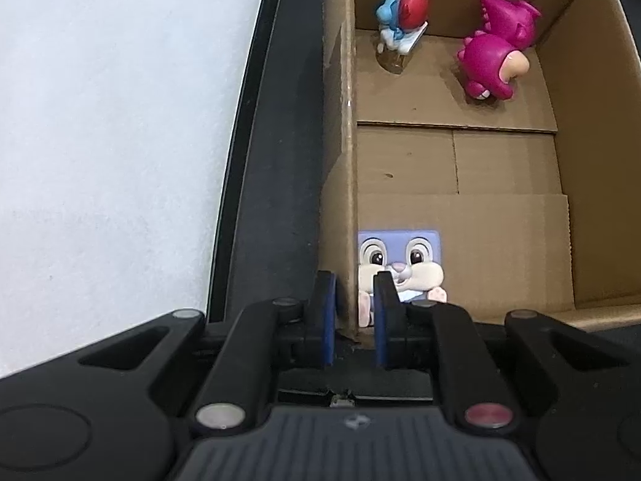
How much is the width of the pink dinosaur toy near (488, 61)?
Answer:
My estimate is 3.5cm.
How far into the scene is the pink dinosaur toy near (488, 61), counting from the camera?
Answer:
It's roughly 25.5cm from the lens.
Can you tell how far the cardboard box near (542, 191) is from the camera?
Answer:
Its depth is about 27.1cm.
